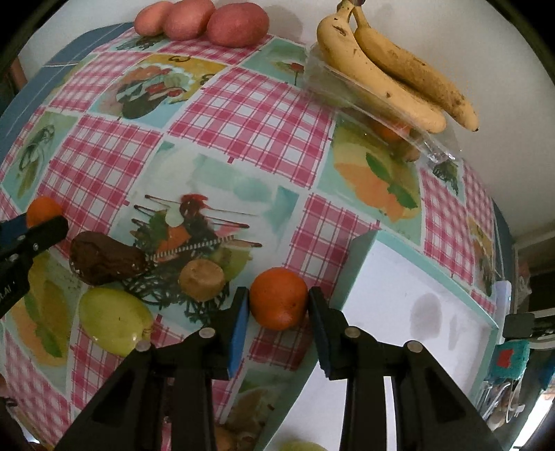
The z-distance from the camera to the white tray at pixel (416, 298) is 15.4 centimeters.
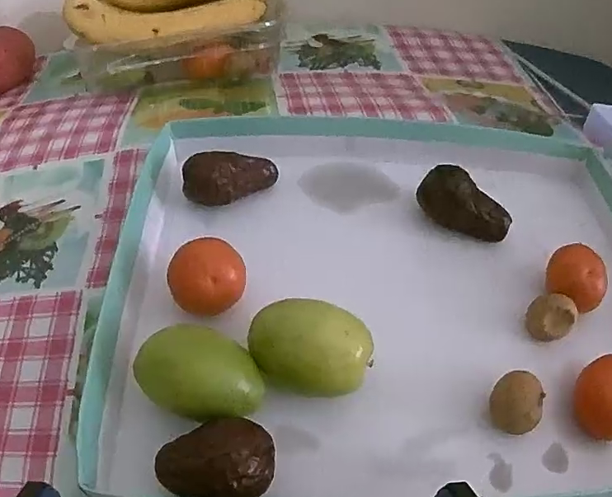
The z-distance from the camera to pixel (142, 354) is 19.1 centimeters.
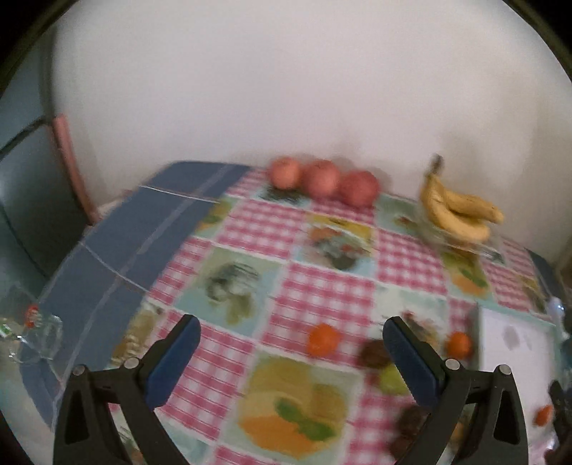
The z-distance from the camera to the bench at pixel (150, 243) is 32.5 centimeters.
